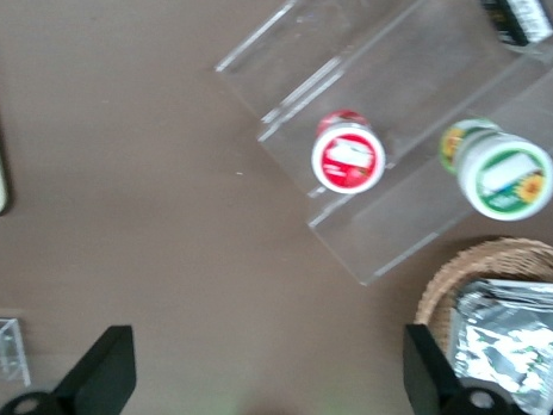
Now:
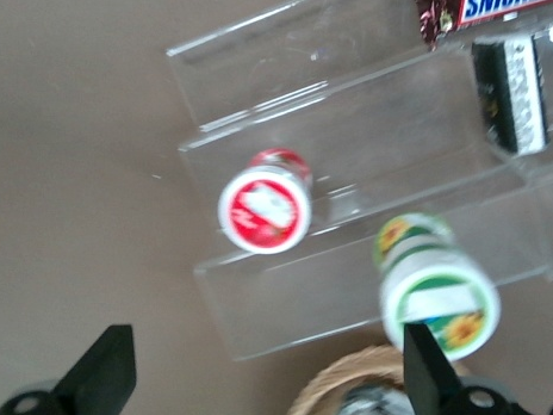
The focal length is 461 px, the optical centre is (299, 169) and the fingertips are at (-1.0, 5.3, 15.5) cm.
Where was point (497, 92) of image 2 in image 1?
[497, 1]
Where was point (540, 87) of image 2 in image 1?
out of view
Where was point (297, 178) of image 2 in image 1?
[362, 125]
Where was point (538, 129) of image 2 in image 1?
[540, 18]
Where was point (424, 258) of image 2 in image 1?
[483, 144]
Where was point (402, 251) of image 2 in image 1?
[463, 148]
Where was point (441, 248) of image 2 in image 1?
[493, 134]
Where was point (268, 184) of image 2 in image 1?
[344, 137]
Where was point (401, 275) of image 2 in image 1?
[469, 162]
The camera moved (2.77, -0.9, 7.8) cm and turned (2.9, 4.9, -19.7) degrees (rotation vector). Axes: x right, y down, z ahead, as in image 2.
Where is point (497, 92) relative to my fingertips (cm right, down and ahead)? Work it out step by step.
In image 1: (497, 1)
Lens distortion: small
With the camera's turn undone = (497, 1) rotated by (-2.9, -4.9, 19.7) degrees = (489, 98)
Shift in x = 489 − 497 = -8 px, too small to triangulate
Estimated depth ≈ 29.8 cm
Right of the camera = (x − centre x) × depth ÷ focal length = (497 − 299) × 29.8 ÷ 461 = 12.8 cm
Down from the camera = (y − centre y) × depth ÷ focal length = (92 − 169) × 29.8 ÷ 461 = -5.0 cm
From the fingertips = (right, down, depth) − fingertips = (12.8, -5.0, 29.8) − (-1.0, 5.3, 15.5) = (13.8, -10.3, 14.3) cm
Between the fingers? no
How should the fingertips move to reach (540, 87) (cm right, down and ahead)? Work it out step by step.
In image 1: out of view, so can't triangulate
Estimated depth ≈ 28.9 cm
Right of the camera = (x − centre x) × depth ÷ focal length = (540 − 299) × 28.9 ÷ 461 = 15.1 cm
Down from the camera = (y − centre y) × depth ÷ focal length = (87 − 169) × 28.9 ÷ 461 = -5.1 cm
From the fingertips = (right, down, depth) − fingertips = (15.1, -5.1, 28.9) − (-1.0, 5.3, 15.5) = (16.1, -10.4, 13.4) cm
Between the fingers? no
